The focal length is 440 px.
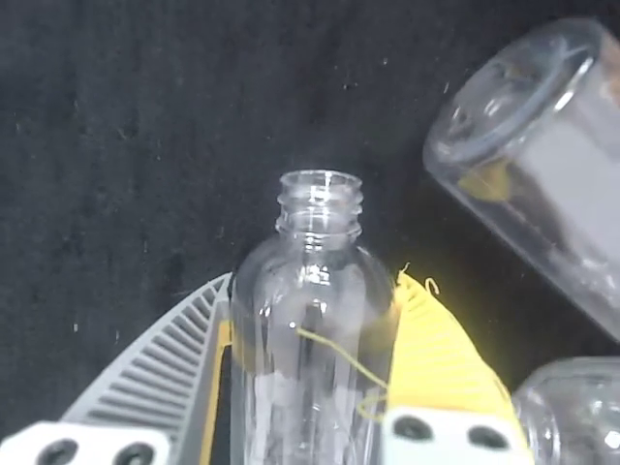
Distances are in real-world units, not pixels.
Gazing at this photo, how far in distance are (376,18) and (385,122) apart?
0.92 inches

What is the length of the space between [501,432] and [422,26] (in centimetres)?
8.5

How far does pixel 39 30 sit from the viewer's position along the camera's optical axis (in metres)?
0.100

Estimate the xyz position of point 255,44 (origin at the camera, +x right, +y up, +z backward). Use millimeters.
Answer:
(-10, 42, -101)

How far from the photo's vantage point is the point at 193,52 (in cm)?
10.2

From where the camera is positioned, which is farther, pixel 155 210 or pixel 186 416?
pixel 155 210

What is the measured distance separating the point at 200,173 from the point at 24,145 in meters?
0.043

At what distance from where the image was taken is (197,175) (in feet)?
0.368

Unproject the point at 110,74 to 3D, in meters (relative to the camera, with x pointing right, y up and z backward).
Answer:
(-0.044, 0.036, -0.103)

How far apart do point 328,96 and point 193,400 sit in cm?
7.3

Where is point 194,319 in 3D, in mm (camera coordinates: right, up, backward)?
(-25, -23, -107)

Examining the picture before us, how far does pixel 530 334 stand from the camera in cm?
13.2

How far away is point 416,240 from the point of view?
0.394 ft

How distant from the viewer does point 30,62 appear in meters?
0.103

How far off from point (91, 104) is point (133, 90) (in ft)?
0.036

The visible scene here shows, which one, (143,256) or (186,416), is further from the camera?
(143,256)

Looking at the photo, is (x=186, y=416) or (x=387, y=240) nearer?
(x=186, y=416)

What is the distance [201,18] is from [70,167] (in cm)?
4.9

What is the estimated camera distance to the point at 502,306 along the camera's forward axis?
0.129 m

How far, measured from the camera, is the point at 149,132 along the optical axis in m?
0.108

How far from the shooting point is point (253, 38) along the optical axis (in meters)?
0.101
